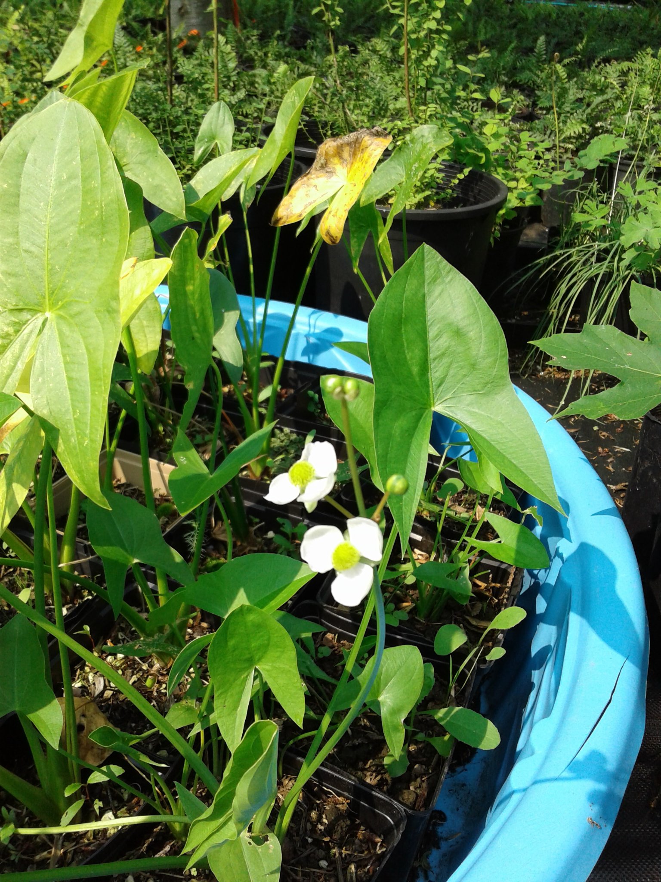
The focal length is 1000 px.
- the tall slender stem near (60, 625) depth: 777 mm
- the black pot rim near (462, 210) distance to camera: 1503 mm
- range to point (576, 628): 888 mm
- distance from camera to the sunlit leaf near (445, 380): 724 mm
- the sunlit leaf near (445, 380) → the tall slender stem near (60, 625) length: 352 mm
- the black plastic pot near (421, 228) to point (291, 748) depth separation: 649 mm
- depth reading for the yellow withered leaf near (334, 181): 942 mm
